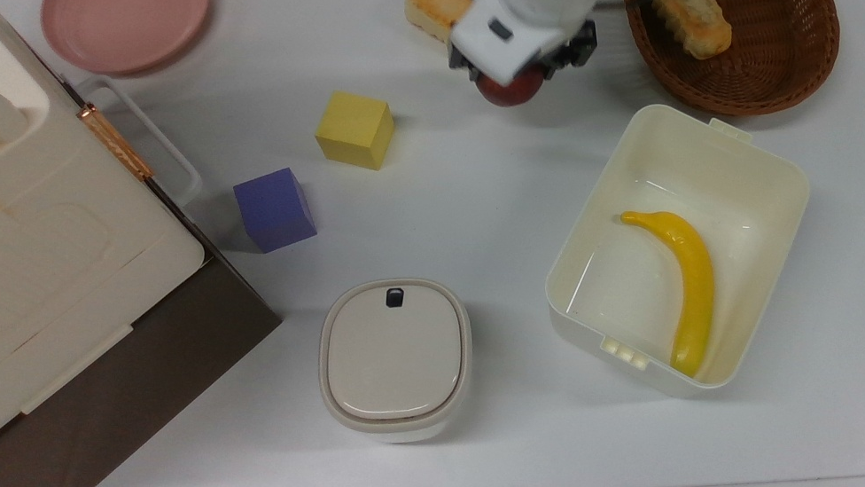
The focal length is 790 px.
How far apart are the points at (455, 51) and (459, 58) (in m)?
0.02
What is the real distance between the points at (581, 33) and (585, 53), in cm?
2.5
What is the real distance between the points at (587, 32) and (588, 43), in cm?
1.2
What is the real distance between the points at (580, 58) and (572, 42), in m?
0.03
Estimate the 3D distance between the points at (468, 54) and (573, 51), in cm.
19.6
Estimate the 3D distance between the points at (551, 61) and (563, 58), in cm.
3.0
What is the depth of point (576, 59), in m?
0.80
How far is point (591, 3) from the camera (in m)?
0.62
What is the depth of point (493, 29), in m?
0.64
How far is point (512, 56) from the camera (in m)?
0.64
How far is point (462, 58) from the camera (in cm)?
77.1
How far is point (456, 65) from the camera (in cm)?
78.9
